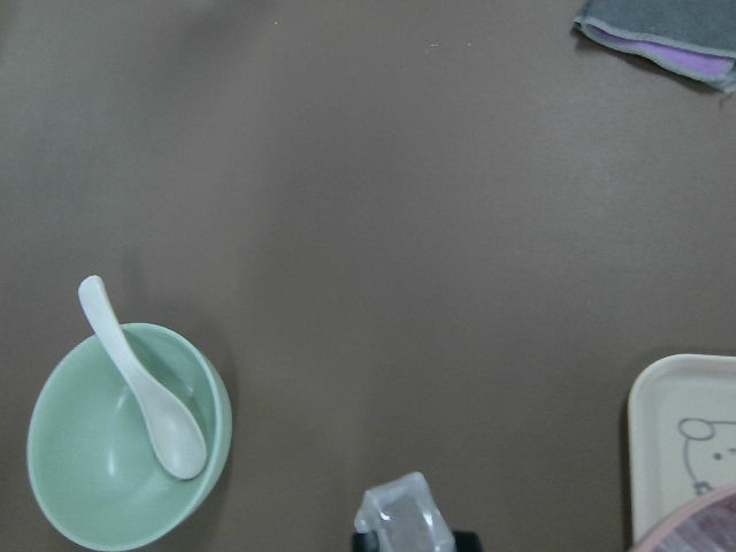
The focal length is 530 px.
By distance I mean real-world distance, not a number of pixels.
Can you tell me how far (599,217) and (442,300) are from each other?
11.9 cm

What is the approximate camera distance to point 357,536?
16.1 cm

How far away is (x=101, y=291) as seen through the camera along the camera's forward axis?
338 mm

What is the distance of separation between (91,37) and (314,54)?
0.236 m

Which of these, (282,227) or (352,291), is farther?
(282,227)

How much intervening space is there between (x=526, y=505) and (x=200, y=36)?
1.513 ft

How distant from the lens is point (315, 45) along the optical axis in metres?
0.450

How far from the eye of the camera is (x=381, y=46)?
0.436 meters

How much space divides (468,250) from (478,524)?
0.174 metres

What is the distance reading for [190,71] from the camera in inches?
18.58

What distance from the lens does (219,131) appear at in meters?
0.445

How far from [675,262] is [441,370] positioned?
0.537 feet

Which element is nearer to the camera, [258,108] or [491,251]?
[491,251]

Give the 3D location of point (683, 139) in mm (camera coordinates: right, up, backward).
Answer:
(213, 91, -359)

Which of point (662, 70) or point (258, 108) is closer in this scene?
point (662, 70)

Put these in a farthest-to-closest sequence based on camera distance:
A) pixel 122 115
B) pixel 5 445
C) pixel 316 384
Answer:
1. pixel 122 115
2. pixel 5 445
3. pixel 316 384

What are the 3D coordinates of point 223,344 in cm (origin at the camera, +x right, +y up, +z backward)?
(-10.6, -5.1, -38.7)

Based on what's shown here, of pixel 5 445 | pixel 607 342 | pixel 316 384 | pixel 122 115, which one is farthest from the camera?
pixel 122 115

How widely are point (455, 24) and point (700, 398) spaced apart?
32.1 cm

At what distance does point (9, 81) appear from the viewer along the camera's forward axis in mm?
520

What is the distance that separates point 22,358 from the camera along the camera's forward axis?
0.421 metres

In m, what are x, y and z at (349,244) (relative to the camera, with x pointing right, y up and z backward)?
(-0.015, 0.022, -0.390)

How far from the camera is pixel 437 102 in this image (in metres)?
0.408
